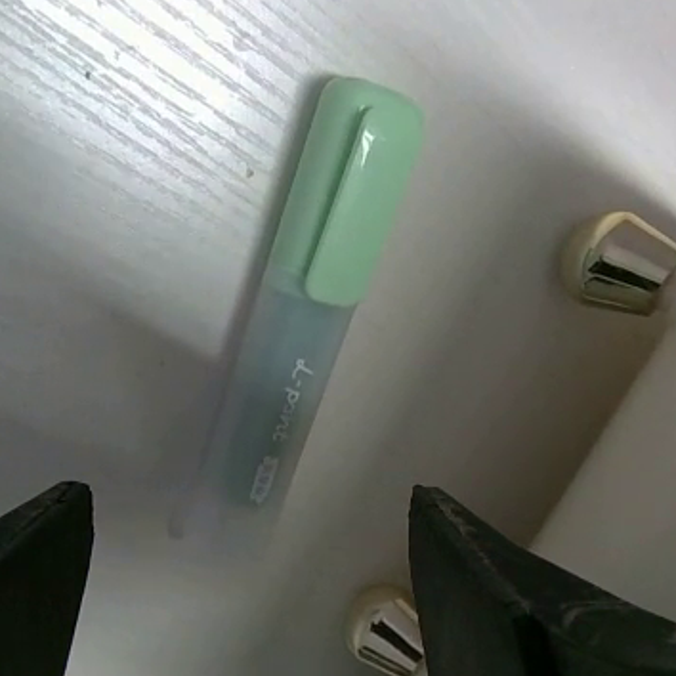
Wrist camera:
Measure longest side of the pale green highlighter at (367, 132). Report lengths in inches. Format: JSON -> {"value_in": 4.5}
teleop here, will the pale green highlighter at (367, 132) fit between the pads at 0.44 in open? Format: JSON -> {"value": false}
